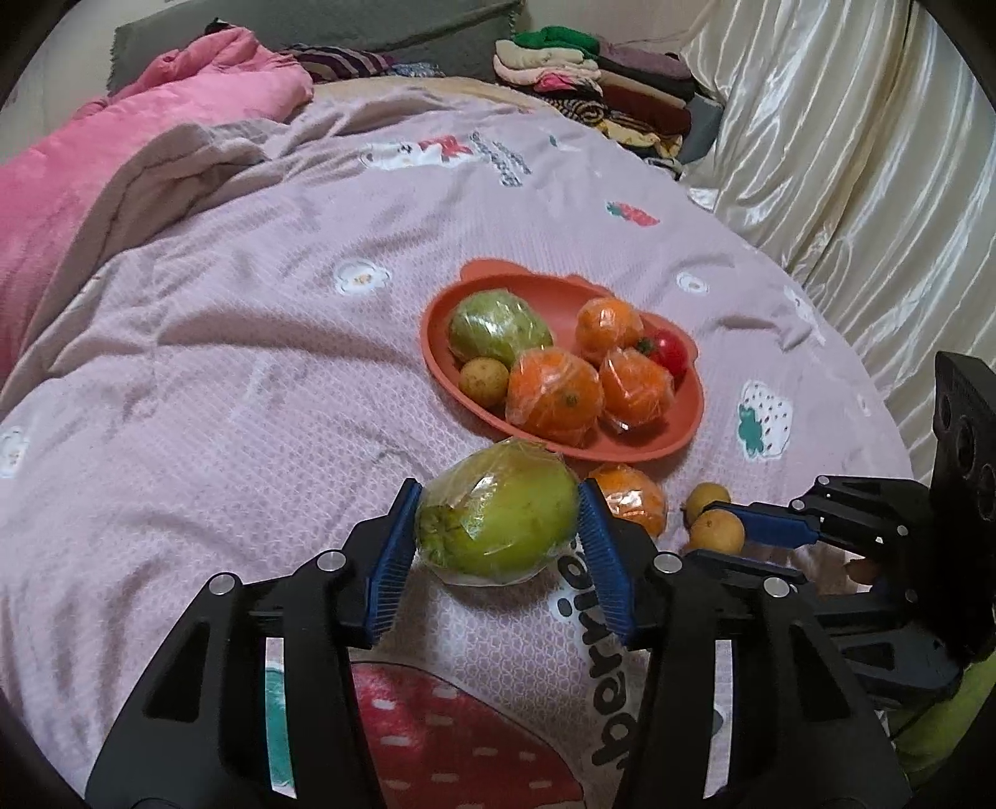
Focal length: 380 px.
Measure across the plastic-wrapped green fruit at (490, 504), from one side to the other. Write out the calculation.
Physical size ≈ 3.7 cm
Opposite edges: (462, 461), (536, 573)
Size in the image = √((536 − 462)² + (573 − 461)²) = 134 px
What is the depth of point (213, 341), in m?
0.161
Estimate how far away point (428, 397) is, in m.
0.175
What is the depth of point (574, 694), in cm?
11.2
